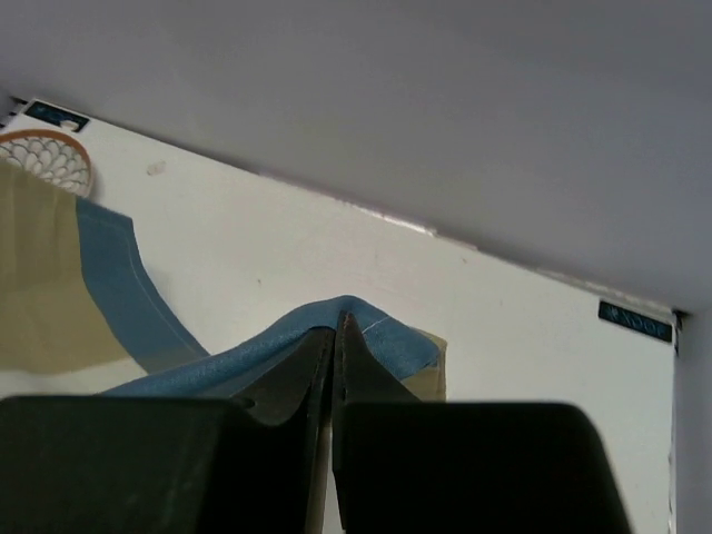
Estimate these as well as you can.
**Question:** What distance separates the point at x=240, y=66 from the camera?
**Answer:** 532 mm

**Question:** What distance separates the point at x=137, y=213 from the camera?
**Answer:** 660 mm

**Question:** What distance separates the point at x=458, y=355 from the camera?
**Answer:** 596 mm

**Question:** What distance separates the point at x=654, y=211 from the camera?
**Answer:** 512 mm

**Question:** What distance separates the point at x=189, y=104 from the camera?
**Answer:** 628 mm

**Question:** What distance separates the point at x=625, y=439 from the camera?
**Answer:** 560 mm

**Question:** So how far away from us is the point at x=600, y=206 in this picture?
**Answer:** 534 mm

**Question:** what's the real distance the point at x=600, y=206 to the point at x=189, y=104
**Answer:** 575 mm

